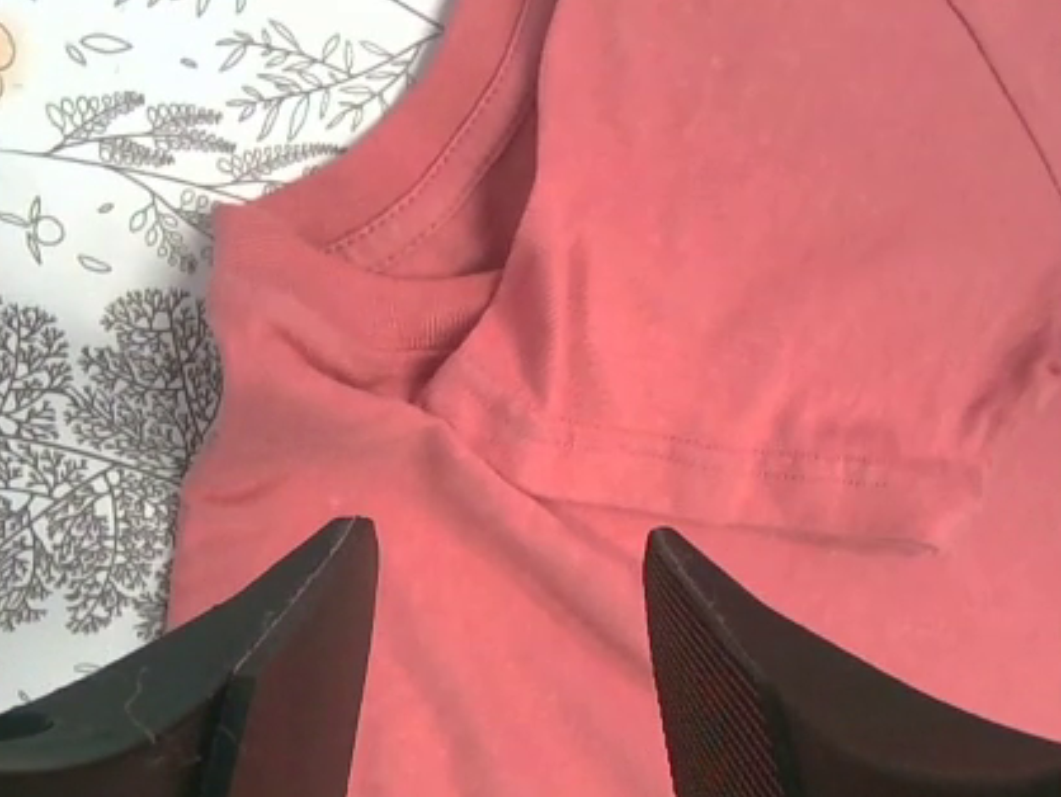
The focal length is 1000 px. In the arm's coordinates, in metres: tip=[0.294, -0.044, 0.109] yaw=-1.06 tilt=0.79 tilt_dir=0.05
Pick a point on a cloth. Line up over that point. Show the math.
Cloth: at (963, 349)
Going straight down, the gripper lands at: (357, 446)
Error right in the image: about 0.185 m
Error up in the image: about 0.015 m
Image right, in the arm's axes = (cos(yaw), sin(yaw)) = (cos(-1.06), sin(-1.06)) = (0.489, -0.872)
Image up, in the arm's axes = (-sin(yaw), cos(yaw)) = (0.872, 0.489)
Move = error right * image right + error up * image up = 0.185 * (0.489, -0.872) + 0.015 * (0.872, 0.489) = (0.104, -0.154) m
New position = tip + move = (0.294, -0.044) + (0.104, -0.154) = (0.398, -0.198) m
Length of the move = sqrt(0.104^2 + (-0.154)^2) = 0.186 m
Lined up already (within 0.02 m)? 0.186 >= 0.02, so no
